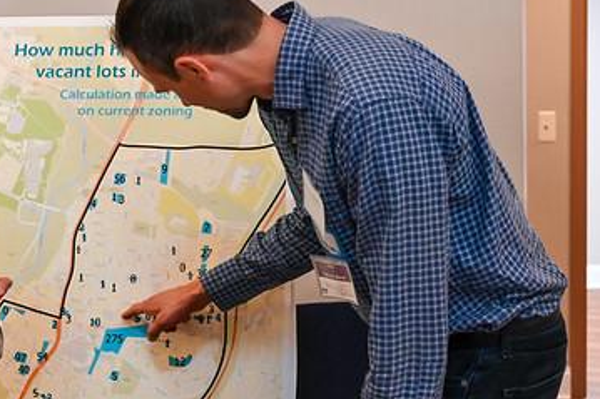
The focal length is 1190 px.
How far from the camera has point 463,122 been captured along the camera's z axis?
151 cm

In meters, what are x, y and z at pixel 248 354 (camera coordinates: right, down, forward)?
(-0.10, 0.31, 2.38)

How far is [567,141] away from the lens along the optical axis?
510 cm

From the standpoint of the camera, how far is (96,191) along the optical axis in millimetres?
2456

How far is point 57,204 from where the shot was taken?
2459 millimetres

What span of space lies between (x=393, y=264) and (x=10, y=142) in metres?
1.28

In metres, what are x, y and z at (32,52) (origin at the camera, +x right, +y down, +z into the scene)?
(-0.58, -0.32, 2.51)

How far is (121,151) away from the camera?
8.09ft

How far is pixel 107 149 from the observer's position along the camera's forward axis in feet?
8.09

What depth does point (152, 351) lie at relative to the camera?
2380mm

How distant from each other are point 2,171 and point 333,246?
1081 millimetres

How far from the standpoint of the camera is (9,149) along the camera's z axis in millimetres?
2484

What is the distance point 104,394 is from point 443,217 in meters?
1.14

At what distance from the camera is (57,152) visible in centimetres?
248

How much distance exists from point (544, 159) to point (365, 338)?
2.75m

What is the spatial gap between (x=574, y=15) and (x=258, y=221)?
2.98 metres

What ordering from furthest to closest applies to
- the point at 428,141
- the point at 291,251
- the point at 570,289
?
the point at 570,289
the point at 291,251
the point at 428,141

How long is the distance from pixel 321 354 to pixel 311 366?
0.03 meters

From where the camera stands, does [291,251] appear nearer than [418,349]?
No

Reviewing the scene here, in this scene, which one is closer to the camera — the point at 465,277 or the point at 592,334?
the point at 465,277

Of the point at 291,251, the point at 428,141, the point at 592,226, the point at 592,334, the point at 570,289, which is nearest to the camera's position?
the point at 428,141

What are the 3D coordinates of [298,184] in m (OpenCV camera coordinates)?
(0.00, -0.02, 1.75)

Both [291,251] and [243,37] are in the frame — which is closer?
[243,37]
